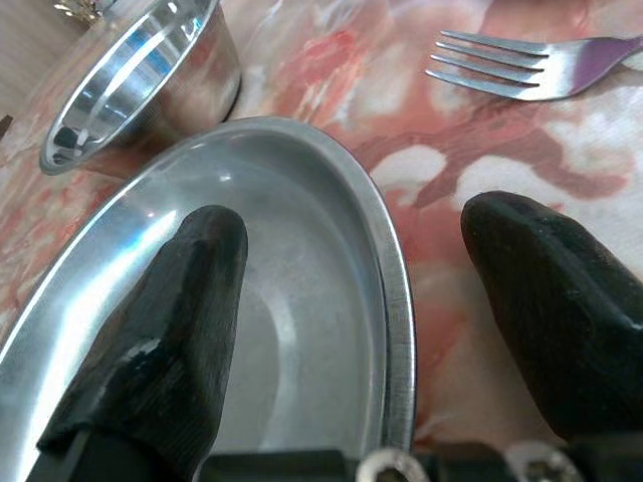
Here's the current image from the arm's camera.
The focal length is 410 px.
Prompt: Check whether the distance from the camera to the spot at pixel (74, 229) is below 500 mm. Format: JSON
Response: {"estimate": true}

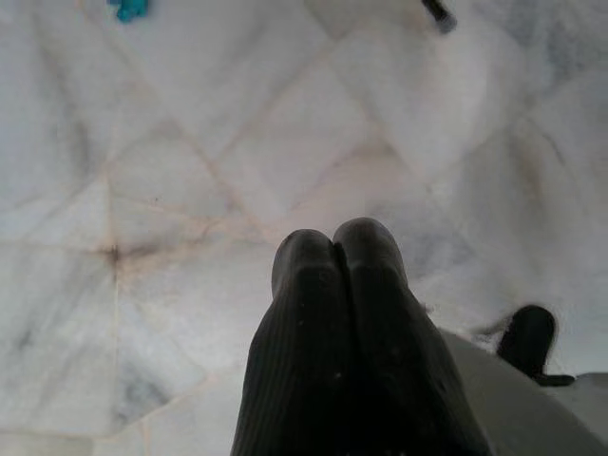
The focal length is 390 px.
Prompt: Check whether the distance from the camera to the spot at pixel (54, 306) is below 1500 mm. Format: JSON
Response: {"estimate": true}

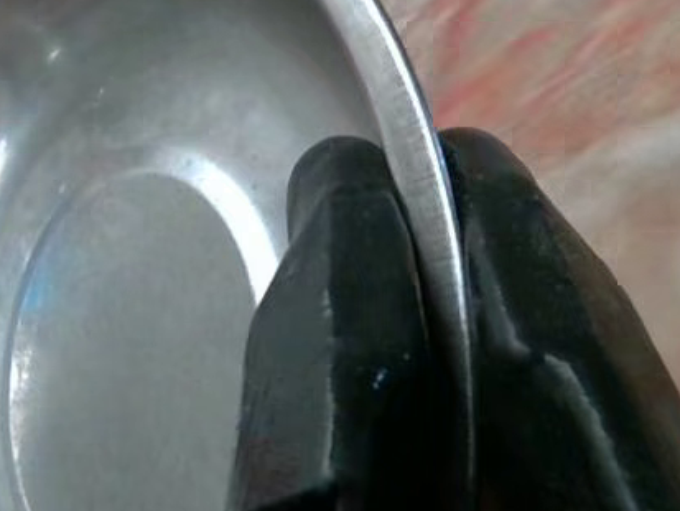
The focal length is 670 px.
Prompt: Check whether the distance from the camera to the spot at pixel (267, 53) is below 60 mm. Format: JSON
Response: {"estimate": false}

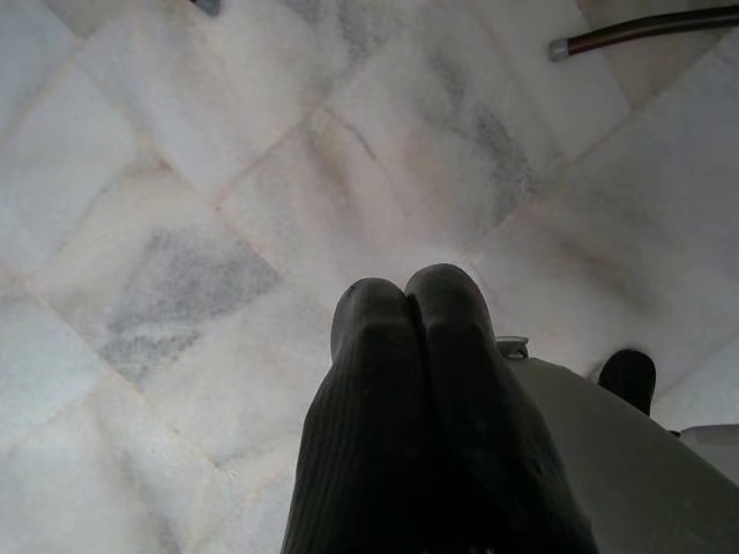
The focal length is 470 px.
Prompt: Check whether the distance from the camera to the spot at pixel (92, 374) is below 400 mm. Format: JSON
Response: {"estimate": false}

